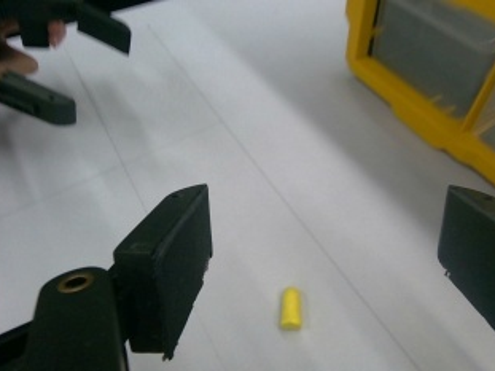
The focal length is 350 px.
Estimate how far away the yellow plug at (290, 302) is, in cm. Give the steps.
True span ≈ 2.5 cm
Endpoints: (290, 287), (290, 330)
Span in pixels = 330 - 287 = 43 px
Distance from the camera = focal length × true span / span in pixels = 350 × 2.5 / 43 = 20.3 cm
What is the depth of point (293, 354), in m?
0.203
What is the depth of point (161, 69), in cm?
35.9
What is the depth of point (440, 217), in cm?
25.6
